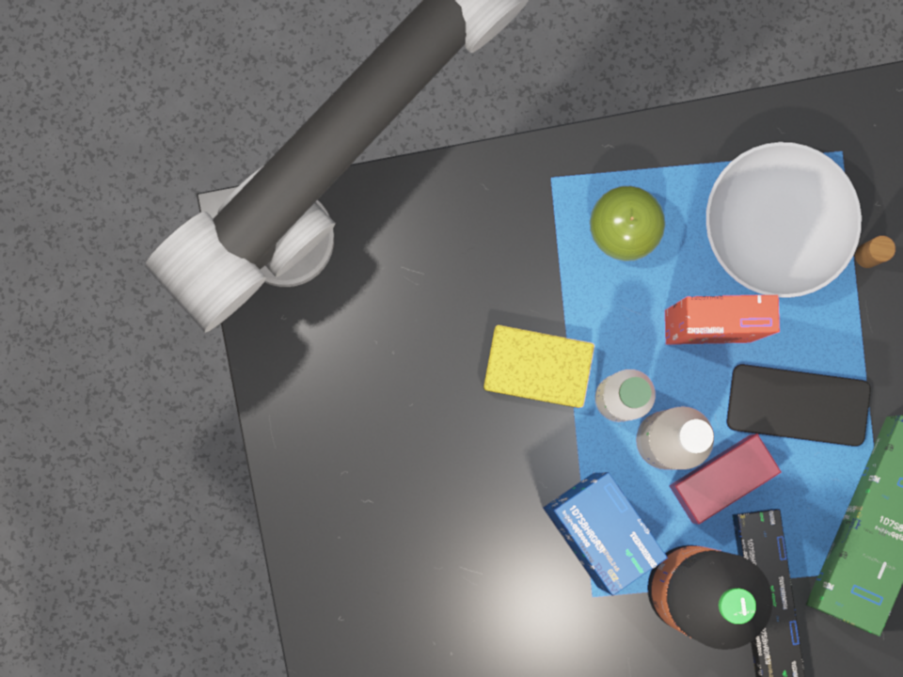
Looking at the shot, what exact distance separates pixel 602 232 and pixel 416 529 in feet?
1.17

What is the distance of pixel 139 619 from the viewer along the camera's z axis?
2837 millimetres

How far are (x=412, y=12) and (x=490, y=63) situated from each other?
0.85 meters

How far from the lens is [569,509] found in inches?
81.49

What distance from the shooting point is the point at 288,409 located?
2229 millimetres

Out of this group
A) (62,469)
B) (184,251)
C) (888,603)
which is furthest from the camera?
(62,469)

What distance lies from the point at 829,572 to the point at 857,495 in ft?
0.28

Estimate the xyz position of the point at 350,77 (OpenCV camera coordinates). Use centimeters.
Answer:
(-9.4, -24.3, 203.0)

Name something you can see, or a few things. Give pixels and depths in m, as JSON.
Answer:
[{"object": "bowl", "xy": [784, 219], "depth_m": 2.250}, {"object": "cylinder", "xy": [875, 252], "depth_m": 2.186}]

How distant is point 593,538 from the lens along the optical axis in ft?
6.79

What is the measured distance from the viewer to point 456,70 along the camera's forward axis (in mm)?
2893

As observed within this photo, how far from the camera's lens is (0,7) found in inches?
113.47

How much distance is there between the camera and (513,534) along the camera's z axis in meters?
2.23

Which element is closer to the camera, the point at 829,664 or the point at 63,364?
the point at 829,664

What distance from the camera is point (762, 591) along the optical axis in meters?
1.97

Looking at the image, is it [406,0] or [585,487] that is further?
[406,0]

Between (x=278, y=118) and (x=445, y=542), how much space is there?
0.85 meters

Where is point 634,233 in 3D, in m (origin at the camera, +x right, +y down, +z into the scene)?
(0.183, -0.105, 2.179)
